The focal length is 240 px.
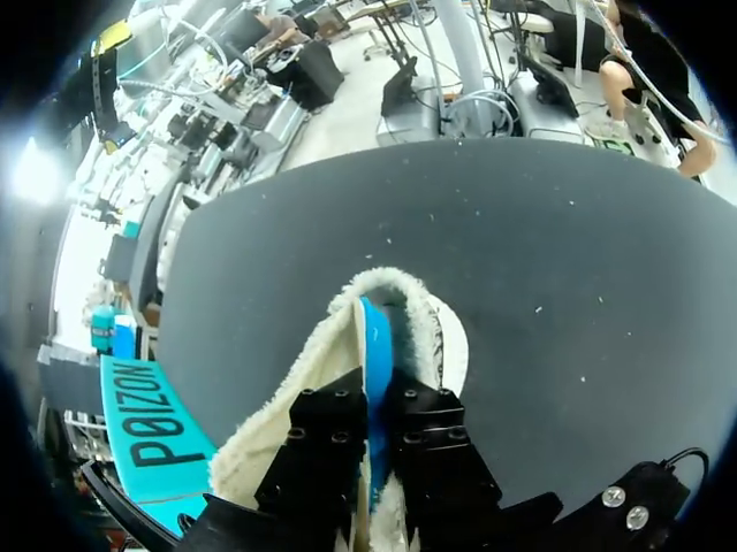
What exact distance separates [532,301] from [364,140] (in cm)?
143.7

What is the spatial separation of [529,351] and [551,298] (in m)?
0.034

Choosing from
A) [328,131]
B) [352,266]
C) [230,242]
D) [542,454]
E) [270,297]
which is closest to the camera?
[542,454]

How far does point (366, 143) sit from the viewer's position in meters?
1.253

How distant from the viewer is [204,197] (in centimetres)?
94.4

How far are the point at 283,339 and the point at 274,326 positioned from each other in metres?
0.018

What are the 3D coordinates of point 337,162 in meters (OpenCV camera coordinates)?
(-0.037, -0.120, 0.221)

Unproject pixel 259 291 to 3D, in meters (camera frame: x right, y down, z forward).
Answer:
(-0.115, 0.009, 0.224)

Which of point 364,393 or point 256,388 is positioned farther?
point 256,388

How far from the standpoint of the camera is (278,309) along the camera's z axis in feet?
0.673

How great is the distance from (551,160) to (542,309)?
11.3 centimetres

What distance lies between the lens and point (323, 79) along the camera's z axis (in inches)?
56.11

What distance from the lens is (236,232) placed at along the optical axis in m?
0.278

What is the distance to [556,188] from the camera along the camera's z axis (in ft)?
0.408

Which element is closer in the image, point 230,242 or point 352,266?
point 352,266

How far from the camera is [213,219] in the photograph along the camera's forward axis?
1.103ft

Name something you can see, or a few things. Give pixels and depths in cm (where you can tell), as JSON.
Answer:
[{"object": "blue insole", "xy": [377, 338]}, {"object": "shoe", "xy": [335, 346], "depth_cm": 10.7}]

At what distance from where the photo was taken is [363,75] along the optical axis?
155.0 centimetres
